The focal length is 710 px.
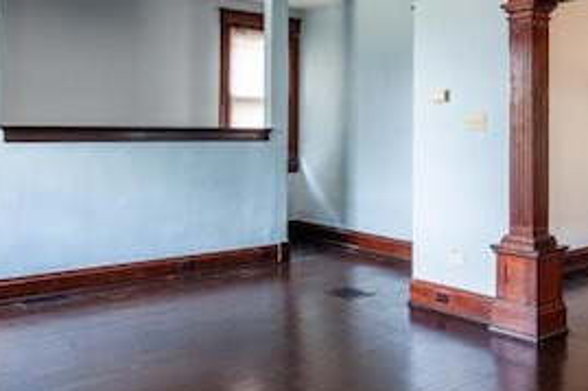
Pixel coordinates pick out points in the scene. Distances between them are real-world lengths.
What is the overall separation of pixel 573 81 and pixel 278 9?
3.11 metres

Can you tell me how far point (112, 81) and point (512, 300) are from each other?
4.87m

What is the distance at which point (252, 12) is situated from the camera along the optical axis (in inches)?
335

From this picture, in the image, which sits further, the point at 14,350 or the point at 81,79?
the point at 81,79

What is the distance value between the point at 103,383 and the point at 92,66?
4336mm

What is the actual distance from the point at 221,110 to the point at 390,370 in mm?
4996

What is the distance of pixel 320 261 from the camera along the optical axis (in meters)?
7.64

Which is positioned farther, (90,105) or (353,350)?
(90,105)

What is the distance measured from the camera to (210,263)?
7136 millimetres

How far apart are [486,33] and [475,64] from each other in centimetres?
23

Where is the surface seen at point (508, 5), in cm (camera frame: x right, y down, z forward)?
(145, -129, 461)

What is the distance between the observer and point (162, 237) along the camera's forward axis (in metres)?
6.88

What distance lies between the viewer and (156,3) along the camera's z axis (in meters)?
7.89

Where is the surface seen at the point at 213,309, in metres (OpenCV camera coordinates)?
(-0.58, 0.87, 5.60)

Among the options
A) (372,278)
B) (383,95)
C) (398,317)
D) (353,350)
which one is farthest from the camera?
(383,95)

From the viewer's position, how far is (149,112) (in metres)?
7.93

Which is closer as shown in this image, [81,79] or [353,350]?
[353,350]

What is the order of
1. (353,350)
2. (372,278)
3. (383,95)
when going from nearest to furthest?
(353,350) < (372,278) < (383,95)

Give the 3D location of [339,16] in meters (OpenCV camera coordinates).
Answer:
(0.58, -2.17, 8.58)

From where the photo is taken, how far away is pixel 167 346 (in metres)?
4.66

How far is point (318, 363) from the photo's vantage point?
4.17m

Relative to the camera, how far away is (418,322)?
503 cm

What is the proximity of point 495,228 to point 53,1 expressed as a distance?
4.87 meters
